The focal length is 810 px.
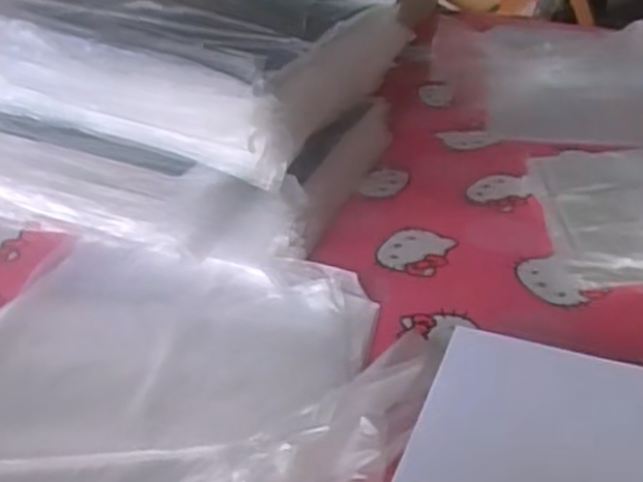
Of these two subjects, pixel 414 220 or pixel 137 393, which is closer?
pixel 137 393

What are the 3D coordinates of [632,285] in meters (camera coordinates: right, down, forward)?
(0.299, 0.043, 0.750)

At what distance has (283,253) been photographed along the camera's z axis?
79.1 cm

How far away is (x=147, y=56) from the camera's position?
731mm

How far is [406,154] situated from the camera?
3.323 ft

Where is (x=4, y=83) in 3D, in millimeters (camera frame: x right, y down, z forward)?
(-300, -151, 813)

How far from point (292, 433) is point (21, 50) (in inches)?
18.19

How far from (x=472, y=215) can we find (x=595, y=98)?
0.354 meters

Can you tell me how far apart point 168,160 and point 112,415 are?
0.233m

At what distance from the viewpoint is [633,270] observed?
0.767 metres

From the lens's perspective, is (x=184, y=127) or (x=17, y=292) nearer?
(x=184, y=127)

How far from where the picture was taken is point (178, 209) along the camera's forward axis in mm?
730

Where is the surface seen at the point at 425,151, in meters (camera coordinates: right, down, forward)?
(0.132, -0.114, 1.017)

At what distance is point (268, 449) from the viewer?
1.771 ft

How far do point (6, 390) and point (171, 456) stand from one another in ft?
0.547

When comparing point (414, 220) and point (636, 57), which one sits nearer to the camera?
point (414, 220)

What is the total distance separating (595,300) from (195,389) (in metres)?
0.373

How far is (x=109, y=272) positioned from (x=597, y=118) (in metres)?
0.661

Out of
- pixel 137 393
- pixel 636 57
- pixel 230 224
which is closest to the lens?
pixel 137 393

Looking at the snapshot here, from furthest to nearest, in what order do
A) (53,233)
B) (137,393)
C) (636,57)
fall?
(636,57), (53,233), (137,393)

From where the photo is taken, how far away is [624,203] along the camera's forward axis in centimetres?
84.4

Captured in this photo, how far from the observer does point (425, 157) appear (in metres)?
1.004

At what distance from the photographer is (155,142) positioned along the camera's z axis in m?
0.751
